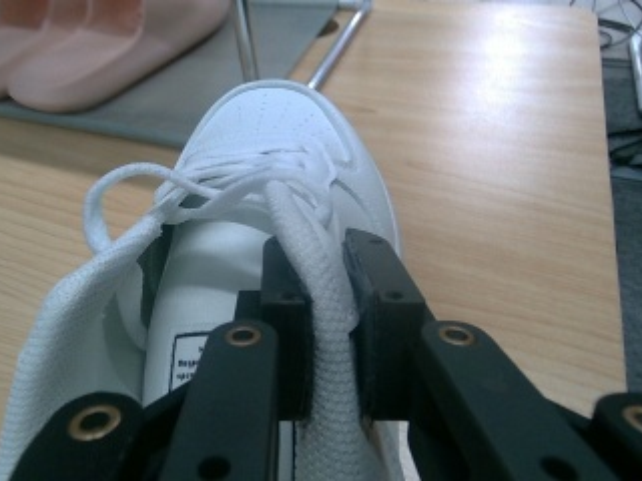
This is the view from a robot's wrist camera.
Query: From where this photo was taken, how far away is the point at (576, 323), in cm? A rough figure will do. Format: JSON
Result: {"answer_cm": 21}
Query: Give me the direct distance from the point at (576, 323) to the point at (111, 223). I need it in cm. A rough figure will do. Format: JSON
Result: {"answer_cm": 26}
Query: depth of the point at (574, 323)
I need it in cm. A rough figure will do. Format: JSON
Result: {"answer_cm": 21}
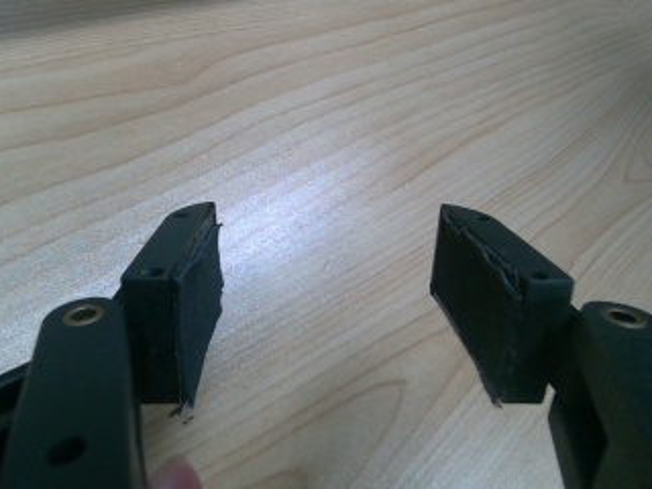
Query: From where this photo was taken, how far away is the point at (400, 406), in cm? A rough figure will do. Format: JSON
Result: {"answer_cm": 13}
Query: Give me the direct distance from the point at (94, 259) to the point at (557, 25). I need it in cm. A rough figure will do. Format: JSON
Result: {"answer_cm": 30}
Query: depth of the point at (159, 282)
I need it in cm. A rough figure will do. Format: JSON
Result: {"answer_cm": 7}
